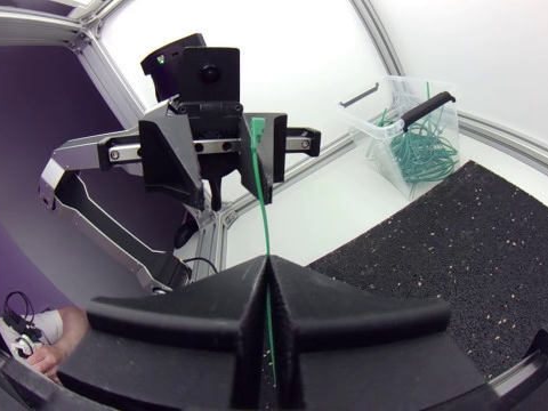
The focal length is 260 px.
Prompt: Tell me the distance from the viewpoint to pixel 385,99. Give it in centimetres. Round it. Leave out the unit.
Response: 63

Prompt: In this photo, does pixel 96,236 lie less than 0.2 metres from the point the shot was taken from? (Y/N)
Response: N

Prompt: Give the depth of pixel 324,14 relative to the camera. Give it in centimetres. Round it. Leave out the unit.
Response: 58

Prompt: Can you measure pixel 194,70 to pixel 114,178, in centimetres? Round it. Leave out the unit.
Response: 177

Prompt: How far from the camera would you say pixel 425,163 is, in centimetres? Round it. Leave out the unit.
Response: 42

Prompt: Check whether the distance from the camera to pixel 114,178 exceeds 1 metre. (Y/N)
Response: Y

